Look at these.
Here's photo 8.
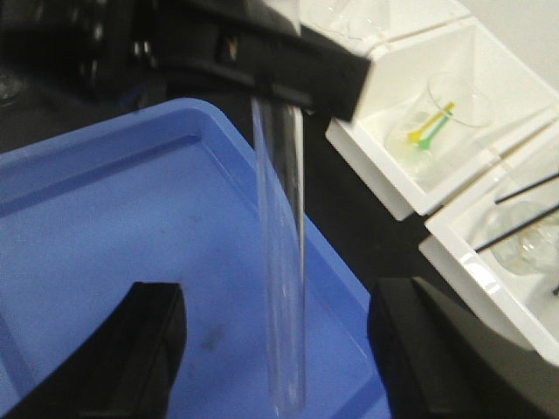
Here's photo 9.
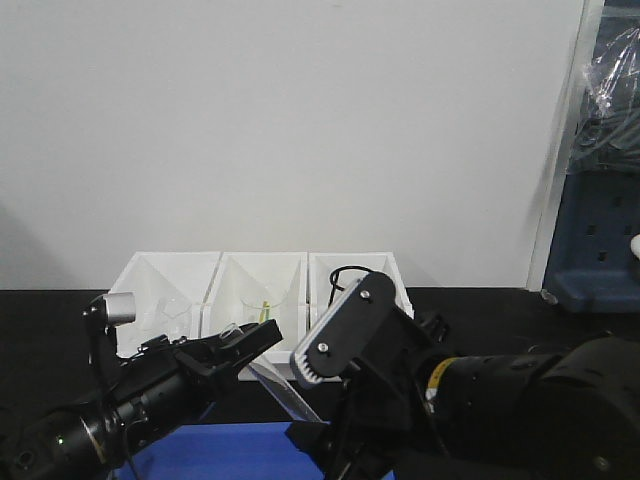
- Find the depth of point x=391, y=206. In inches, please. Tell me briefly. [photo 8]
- Approximately 17.6 in.
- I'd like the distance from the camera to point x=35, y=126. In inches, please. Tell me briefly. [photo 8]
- Depth: 16.3 in.
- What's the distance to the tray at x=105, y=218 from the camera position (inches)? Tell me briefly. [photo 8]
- 15.1 in from the camera.
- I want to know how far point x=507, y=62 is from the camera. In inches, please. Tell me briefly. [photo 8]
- Maybe 22.0 in.
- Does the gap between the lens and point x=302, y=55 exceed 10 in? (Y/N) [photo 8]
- N
